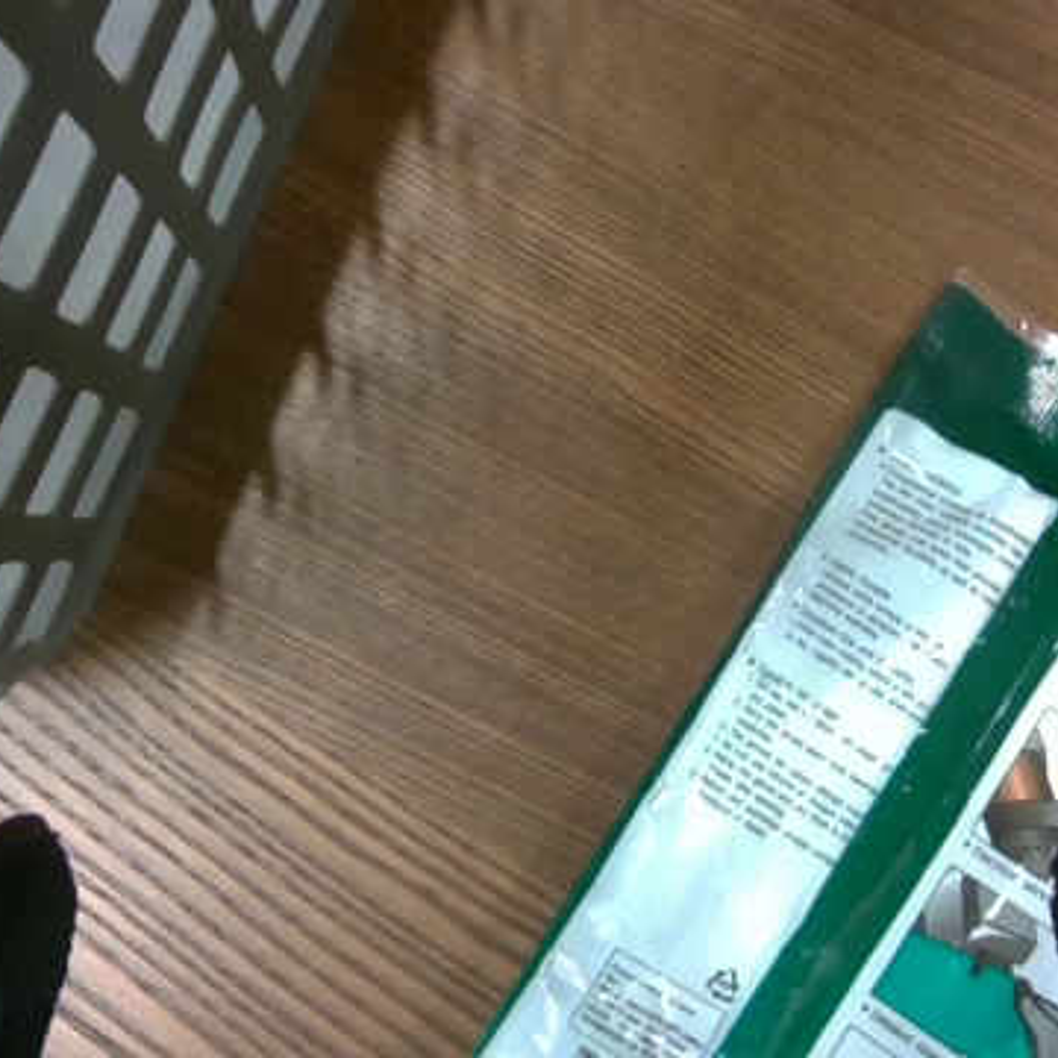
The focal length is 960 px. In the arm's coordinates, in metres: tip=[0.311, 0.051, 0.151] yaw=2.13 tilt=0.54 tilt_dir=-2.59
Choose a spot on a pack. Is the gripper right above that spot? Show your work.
Pack: pixel (1033, 642)
Spot straight below the gripper: (564, 709)
Gap right in the image ≈ 0.120 m
Gap up in the image ≈ 0.019 m
Image right, in the arm's axes = (cos(yaw), sin(yaw)) = (cos(2.13), sin(2.13)) = (-0.531, 0.848)
Image up, in the arm's axes = (-sin(yaw), cos(yaw)) = (-0.848, -0.531)
Move = gap right × image right + gap up × image up = 0.120 × (-0.531, 0.848) + 0.019 × (-0.848, -0.531) = (-0.080, 0.092) m
Goal = tip + move = (0.311, 0.051) + (-0.080, 0.092) = (0.231, 0.143) m
Distance to move = √((-0.080)² + 0.092²) = 0.122 m
Lined up (within 0.02 m)? 0.122 ≥ 0.02, so no
